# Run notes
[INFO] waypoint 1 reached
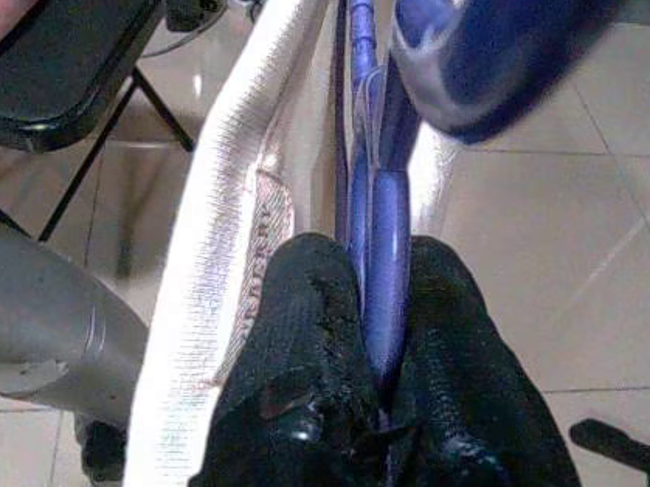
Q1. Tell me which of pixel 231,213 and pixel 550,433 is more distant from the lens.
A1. pixel 231,213

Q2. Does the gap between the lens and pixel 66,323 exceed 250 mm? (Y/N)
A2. Y

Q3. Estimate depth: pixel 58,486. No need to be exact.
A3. approximately 894 mm

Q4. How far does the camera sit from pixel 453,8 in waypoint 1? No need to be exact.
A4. approximately 63 mm

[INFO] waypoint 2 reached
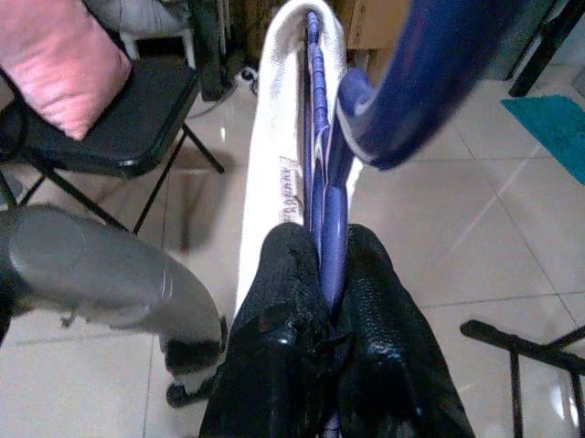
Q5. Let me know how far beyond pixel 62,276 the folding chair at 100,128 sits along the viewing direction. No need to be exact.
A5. approximately 490 mm

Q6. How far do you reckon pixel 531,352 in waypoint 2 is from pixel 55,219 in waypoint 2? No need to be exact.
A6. approximately 1072 mm

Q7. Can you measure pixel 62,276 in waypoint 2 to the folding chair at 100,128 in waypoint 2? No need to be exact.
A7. approximately 594 mm

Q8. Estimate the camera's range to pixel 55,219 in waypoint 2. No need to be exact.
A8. approximately 329 mm

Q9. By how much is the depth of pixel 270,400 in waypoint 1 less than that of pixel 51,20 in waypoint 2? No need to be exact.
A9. 677 mm

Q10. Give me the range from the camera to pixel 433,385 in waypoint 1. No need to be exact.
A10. approximately 65 mm

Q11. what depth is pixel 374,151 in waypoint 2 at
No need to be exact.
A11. approximately 62 mm

